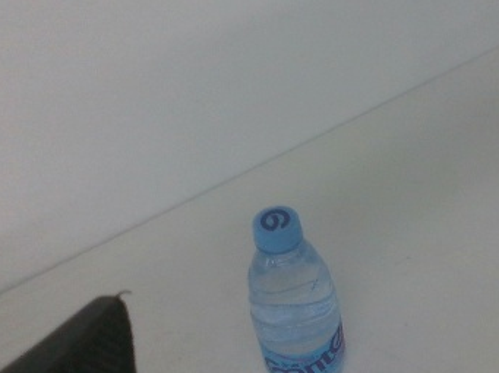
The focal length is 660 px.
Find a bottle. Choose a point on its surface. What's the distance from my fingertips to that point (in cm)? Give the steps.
Where the fingertips would meet: at (336, 340), depth ≈ 11.9 cm
Bottle: at (291, 291), depth ≈ 42.5 cm
Ahead = object depth - fingertip depth = 42.5 - 11.9 = 30.6 cm
Right of the fingertips ≈ -1.8 cm
Down from the fingertips ≈ 4.9 cm
Total distance = √(ahead² + right² + down²) = √(30.6² + (-1.8)² + 4.9²) = 31.0 cm
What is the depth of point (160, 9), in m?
0.582
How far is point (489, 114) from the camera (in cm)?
74.4
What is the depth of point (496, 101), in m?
0.761
